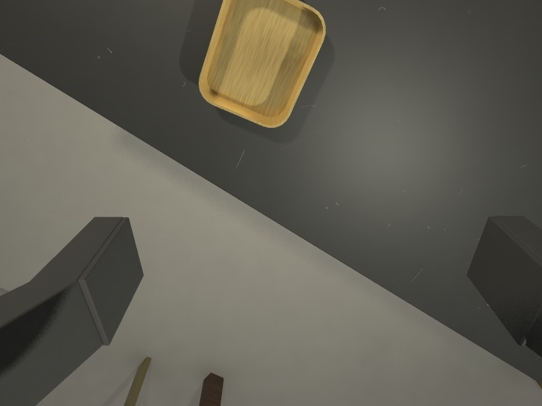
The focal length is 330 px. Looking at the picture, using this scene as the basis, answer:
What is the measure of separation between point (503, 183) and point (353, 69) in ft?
0.865

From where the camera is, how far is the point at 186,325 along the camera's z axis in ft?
6.203

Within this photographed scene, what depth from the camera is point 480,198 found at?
1.506 ft

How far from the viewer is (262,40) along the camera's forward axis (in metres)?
0.361

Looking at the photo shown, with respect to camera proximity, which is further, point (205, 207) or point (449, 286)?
point (205, 207)

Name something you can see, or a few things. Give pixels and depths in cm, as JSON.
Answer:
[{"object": "tray", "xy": [261, 58], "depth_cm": 37.0}]

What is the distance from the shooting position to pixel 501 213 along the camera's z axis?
1.544ft

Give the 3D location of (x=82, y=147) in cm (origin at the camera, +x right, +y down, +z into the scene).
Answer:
(-79.0, -23.2, 138.9)

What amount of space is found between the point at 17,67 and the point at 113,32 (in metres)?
1.217

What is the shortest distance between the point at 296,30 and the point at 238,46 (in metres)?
0.066

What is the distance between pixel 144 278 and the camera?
172.4 cm

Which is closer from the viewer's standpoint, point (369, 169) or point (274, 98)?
point (274, 98)

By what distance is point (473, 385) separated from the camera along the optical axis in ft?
7.131

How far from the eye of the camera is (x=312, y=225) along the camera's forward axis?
1.566 feet

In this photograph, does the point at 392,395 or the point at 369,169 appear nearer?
the point at 369,169

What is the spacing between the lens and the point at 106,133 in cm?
136.1

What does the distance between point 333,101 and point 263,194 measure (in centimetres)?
15.0

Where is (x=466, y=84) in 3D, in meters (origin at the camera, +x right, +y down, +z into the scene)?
(0.229, -0.139, 0.388)
